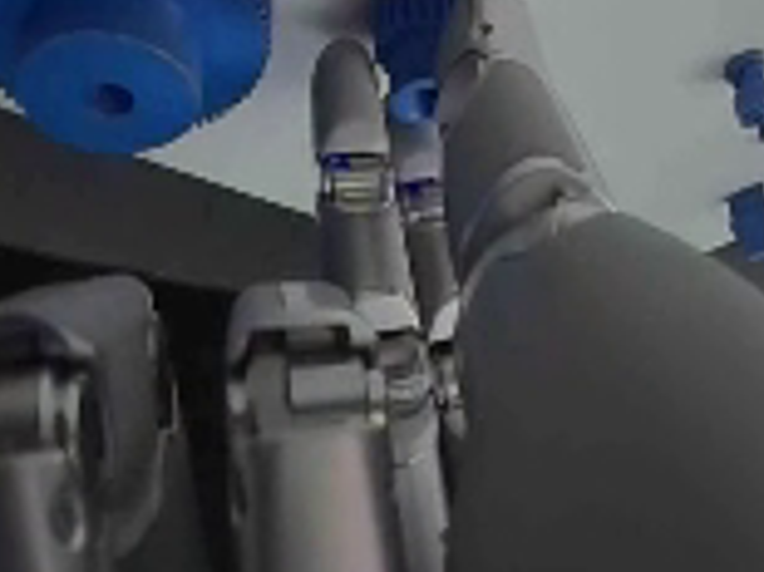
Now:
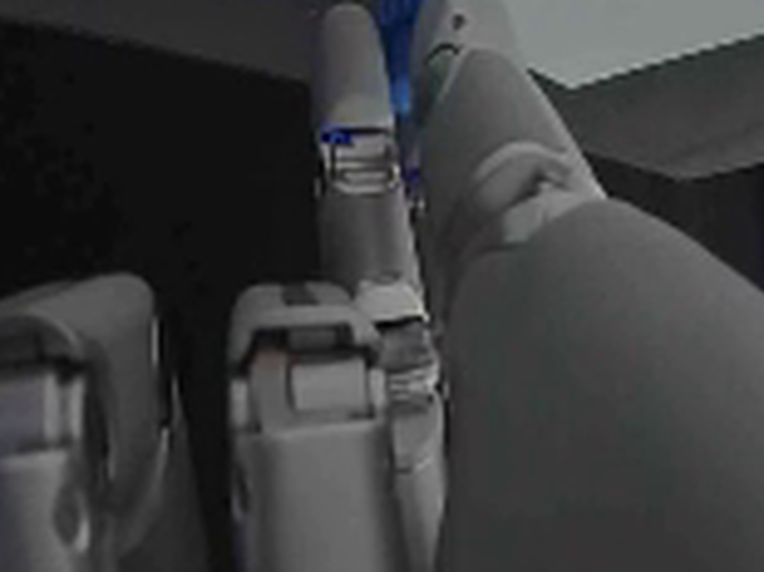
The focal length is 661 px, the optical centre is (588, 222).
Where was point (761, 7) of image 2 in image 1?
[716, 228]
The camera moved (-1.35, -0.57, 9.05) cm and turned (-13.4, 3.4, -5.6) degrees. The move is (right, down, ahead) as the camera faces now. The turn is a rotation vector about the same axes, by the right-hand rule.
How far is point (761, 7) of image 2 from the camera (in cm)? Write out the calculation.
Same point in image 1: (716, 228)
Lens distortion: too large to triangulate
Depth by eye ~ 23.5 cm
